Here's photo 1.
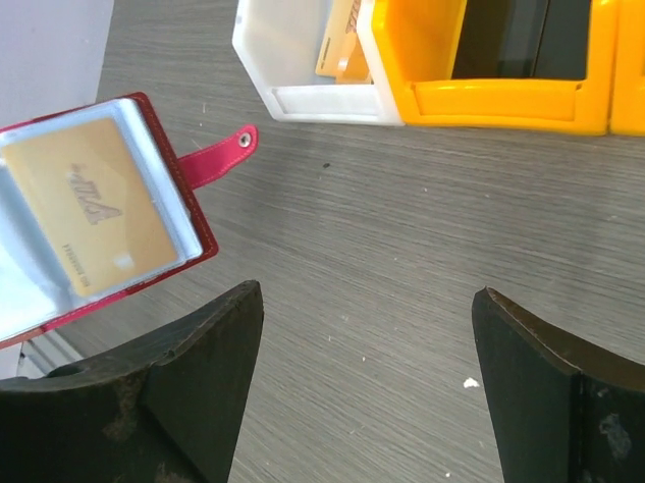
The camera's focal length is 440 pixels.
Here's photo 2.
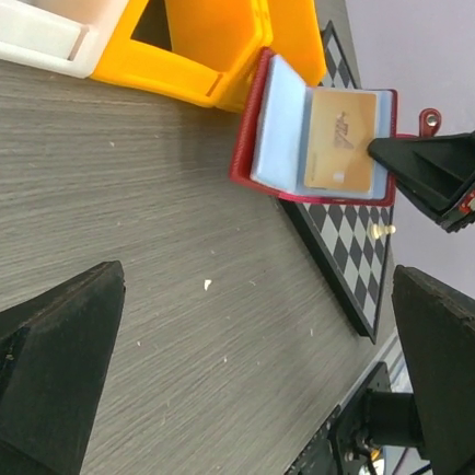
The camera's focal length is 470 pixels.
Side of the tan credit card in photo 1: left.
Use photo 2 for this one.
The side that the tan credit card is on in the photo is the right.
